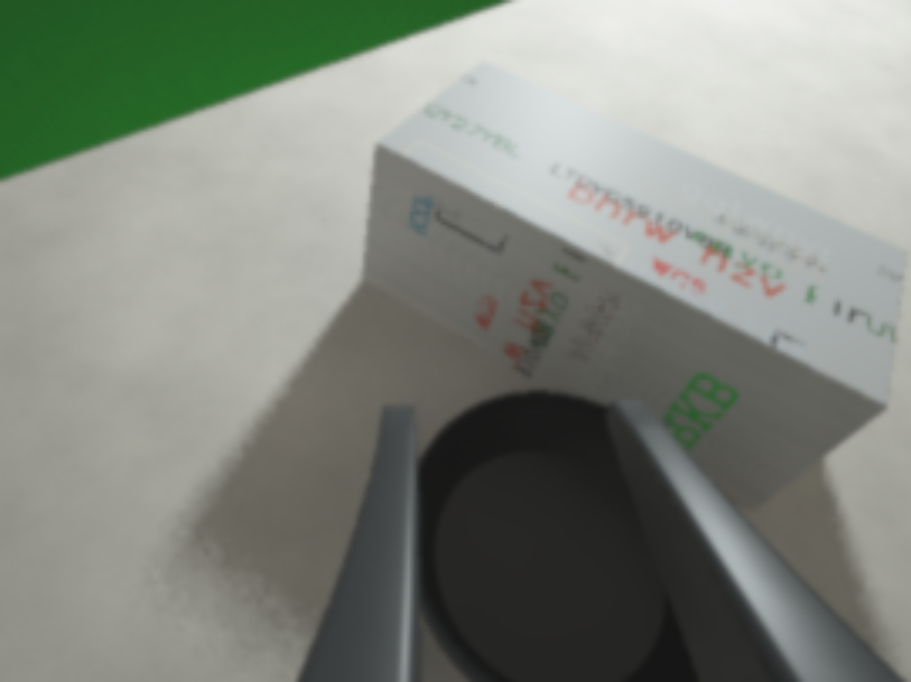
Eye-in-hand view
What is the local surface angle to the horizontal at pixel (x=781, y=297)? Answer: Approximately 0°.
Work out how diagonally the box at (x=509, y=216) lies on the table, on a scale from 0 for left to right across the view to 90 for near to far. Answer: Approximately 31°.
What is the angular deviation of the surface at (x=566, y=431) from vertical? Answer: Approximately 30°.
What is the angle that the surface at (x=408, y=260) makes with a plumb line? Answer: Approximately 0°.
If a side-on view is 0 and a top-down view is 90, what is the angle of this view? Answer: Approximately 52°.
